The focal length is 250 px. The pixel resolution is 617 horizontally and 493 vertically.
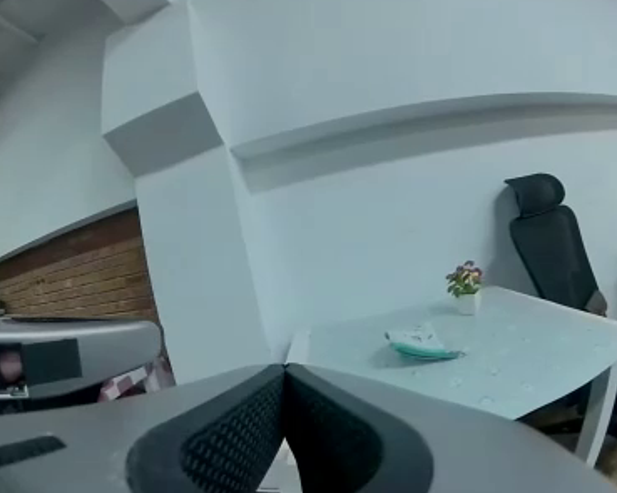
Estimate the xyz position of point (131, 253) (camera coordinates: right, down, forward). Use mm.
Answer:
(-852, 37, 1048)

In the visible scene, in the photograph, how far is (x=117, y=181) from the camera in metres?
0.906

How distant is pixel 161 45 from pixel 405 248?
1198 millimetres

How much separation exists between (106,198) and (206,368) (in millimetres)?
859

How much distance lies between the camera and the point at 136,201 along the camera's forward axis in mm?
917

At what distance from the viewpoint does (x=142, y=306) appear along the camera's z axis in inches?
41.51

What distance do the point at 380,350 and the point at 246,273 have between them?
47.5 cm

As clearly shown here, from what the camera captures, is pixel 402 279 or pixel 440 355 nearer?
pixel 440 355

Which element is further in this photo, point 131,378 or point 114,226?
point 114,226

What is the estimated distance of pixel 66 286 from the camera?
1093mm

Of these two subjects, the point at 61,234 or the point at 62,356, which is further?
the point at 61,234

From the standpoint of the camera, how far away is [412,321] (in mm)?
792

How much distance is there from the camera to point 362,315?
983mm

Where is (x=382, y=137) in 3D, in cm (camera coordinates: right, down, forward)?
(30.4, -43.8, 96.2)

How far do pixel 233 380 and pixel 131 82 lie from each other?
3.449 feet

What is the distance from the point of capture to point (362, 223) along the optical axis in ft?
3.206

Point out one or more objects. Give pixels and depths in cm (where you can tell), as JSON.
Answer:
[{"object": "table", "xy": [540, 358]}, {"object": "pouch", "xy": [423, 348], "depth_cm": 52.2}]

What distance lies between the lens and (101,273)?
1.072 metres
